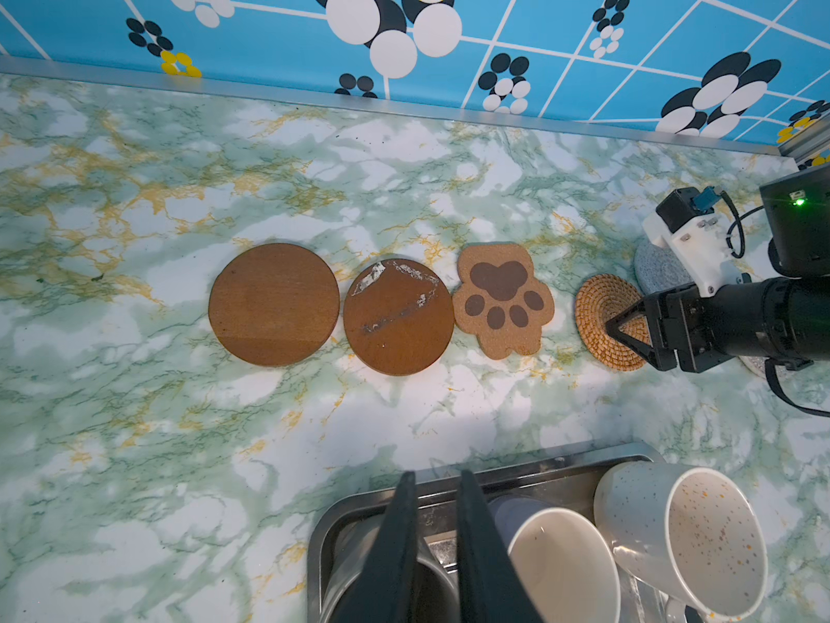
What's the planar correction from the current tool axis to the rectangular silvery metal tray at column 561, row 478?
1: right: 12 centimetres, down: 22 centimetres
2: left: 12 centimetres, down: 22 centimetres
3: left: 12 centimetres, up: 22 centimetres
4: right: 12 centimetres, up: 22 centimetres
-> 1
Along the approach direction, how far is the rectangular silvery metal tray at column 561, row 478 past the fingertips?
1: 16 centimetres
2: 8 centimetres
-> 1
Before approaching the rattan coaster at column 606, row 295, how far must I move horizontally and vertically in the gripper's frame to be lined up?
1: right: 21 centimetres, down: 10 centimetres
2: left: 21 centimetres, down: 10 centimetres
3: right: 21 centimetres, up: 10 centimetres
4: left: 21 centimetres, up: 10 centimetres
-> 1
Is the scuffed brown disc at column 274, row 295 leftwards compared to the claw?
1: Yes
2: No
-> 1
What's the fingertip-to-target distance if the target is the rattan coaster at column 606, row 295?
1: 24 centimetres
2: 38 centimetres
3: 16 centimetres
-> 2
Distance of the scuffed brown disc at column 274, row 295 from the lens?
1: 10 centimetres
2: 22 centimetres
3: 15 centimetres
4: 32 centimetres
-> 4
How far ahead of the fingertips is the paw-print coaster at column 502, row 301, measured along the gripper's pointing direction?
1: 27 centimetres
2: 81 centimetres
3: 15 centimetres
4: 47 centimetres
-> 1
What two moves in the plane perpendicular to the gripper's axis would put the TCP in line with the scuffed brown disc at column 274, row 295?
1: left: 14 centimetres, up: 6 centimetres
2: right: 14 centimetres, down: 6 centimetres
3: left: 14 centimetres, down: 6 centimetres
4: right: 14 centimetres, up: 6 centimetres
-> 3
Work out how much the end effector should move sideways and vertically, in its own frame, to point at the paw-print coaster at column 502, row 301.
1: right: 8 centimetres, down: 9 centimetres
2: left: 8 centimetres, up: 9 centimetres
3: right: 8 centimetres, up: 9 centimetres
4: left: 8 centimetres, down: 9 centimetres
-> 1
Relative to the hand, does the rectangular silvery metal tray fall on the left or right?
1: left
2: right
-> 2
